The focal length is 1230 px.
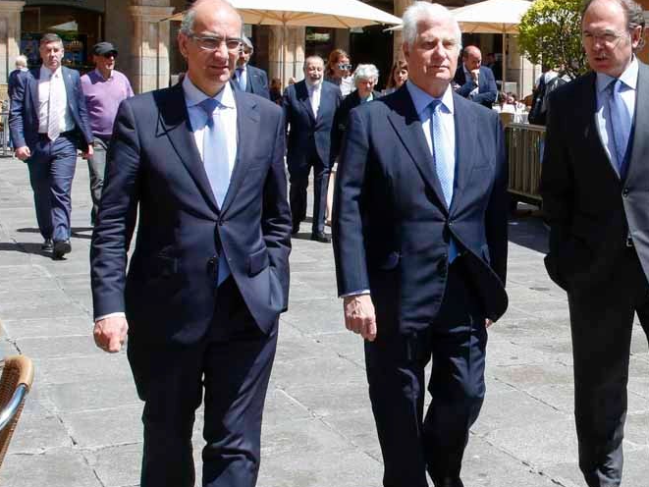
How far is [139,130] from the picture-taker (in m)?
3.50

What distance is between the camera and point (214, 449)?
351 centimetres

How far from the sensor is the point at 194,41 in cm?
347

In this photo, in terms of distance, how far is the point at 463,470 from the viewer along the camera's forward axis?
471cm

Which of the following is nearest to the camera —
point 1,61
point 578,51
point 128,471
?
point 128,471

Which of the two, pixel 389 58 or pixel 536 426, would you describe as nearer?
pixel 536 426

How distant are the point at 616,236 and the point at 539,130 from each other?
8.01 meters

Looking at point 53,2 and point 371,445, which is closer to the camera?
point 371,445

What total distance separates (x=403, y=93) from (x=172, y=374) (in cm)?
114

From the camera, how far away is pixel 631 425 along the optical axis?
5.26m

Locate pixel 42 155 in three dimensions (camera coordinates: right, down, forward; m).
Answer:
(-2.15, -0.68, 9.67)

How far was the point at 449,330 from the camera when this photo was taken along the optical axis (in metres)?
3.91

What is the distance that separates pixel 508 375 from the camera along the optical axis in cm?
617

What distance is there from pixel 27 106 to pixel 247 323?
6593 millimetres

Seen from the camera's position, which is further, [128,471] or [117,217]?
[128,471]

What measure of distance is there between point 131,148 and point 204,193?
0.78 ft

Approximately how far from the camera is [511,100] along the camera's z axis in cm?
2137

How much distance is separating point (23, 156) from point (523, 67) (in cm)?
2154

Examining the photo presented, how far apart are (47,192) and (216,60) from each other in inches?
263

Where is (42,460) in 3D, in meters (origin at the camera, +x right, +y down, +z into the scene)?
(-1.07, 0.83, 4.87)

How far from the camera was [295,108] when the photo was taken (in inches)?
420

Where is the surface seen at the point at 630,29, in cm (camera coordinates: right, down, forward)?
(100, -70, 393)

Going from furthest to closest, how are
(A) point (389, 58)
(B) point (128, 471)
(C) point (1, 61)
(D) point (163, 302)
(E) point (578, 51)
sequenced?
(A) point (389, 58), (C) point (1, 61), (E) point (578, 51), (B) point (128, 471), (D) point (163, 302)
